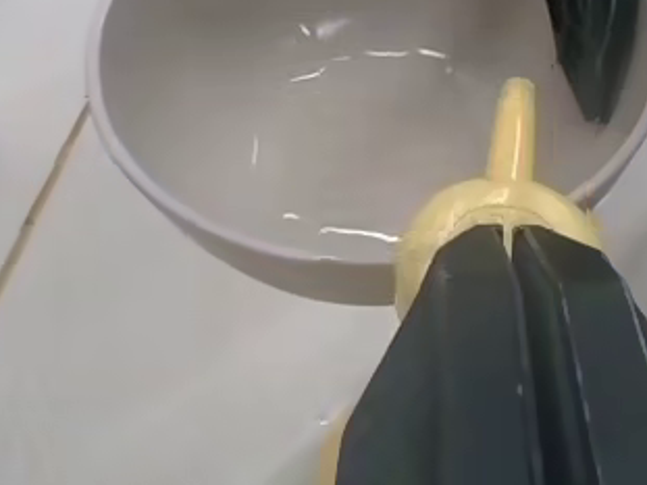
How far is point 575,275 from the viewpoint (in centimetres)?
7.3

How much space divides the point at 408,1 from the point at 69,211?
0.770 feet

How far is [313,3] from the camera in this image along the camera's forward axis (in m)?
0.232

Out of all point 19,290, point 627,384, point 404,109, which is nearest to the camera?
point 627,384

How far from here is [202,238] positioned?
157 millimetres

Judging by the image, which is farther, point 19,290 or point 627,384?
point 19,290

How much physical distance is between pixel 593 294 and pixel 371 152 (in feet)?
0.498

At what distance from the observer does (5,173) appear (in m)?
0.433

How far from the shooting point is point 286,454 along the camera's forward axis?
0.326 m

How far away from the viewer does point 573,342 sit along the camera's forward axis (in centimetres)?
6.6

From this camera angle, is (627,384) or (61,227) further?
(61,227)

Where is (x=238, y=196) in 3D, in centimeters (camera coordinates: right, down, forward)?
(-2.0, -1.1, 20.7)

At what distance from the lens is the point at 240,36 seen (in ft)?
0.738

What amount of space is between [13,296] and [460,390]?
356mm

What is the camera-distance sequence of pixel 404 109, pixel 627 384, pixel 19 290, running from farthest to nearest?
pixel 19 290
pixel 404 109
pixel 627 384

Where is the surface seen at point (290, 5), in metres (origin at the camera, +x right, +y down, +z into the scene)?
(-0.009, -0.066, 0.230)

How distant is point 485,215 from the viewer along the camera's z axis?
0.355 ft

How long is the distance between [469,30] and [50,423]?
0.235m

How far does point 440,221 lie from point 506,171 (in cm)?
1.6

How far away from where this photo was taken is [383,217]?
0.208m

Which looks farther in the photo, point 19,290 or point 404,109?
point 19,290

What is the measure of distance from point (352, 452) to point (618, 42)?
0.145m

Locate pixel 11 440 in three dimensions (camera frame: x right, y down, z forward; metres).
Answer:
(-0.122, 0.078, 0.352)
